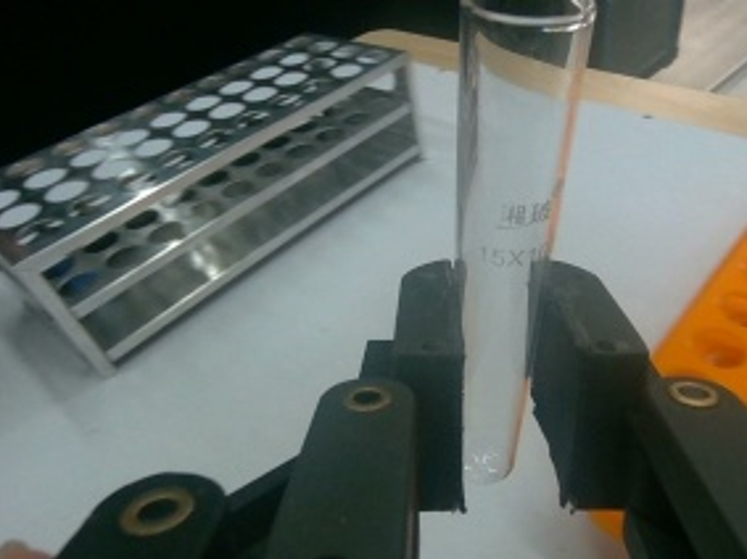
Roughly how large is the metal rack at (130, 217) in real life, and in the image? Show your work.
Actual size ~ 23.9 cm
Opposite edges: (18, 286), (412, 113)
Size in the image = sqrt((412 - 18)**2 + (286 - 113)**2) = 430 px
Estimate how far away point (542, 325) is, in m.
0.09
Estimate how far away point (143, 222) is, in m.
0.29
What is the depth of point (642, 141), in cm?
39.3
